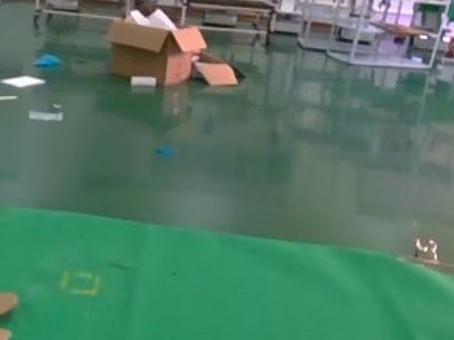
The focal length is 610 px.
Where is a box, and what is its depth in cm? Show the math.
Pixel: (143, 52)
Edge pixels: (110, 49), (191, 58)
Size in the image = √((191 - 110)² + (58 - 49)²) = 81 px
Real size ≈ 57.2 cm
Depth = focal length × real size / size in the image = 610 × 57.2 / 81 = 430.8 cm
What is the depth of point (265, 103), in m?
4.192
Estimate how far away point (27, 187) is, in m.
2.663
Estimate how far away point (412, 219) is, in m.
2.702
